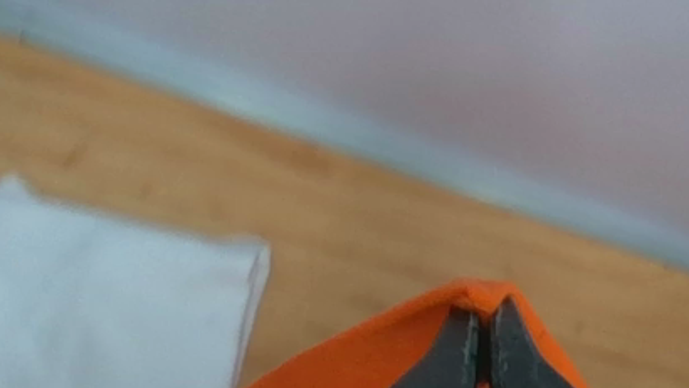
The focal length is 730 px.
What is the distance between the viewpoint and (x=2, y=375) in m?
0.534

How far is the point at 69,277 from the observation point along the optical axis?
0.577 m

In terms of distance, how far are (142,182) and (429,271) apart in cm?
25.4

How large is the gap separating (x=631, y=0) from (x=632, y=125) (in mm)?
142

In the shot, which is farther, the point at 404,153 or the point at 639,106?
the point at 404,153

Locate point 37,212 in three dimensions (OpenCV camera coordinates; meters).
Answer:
(-0.223, 0.015, 0.594)

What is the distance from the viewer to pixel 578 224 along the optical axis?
0.715 metres

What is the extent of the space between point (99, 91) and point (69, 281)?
176 mm

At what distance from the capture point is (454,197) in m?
0.702

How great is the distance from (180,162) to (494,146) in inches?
10.91

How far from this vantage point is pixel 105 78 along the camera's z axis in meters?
0.673

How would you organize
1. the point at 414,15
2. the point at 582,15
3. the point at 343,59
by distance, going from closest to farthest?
1. the point at 582,15
2. the point at 414,15
3. the point at 343,59

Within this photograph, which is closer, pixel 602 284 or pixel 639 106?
pixel 639 106

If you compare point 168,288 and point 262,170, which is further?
point 262,170

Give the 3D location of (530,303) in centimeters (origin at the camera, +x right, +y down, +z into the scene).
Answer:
(17.6, 10.4, 66.8)

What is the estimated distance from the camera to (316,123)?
2.270 ft

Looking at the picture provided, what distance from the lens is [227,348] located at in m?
0.574

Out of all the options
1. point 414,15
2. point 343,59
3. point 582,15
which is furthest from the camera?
point 343,59

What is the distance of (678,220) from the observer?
2.300ft

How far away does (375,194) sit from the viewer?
0.684 m

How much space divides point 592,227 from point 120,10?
0.475 metres

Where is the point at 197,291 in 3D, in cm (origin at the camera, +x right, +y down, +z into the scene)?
(-10.9, 7.5, 58.7)

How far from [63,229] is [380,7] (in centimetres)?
29.0
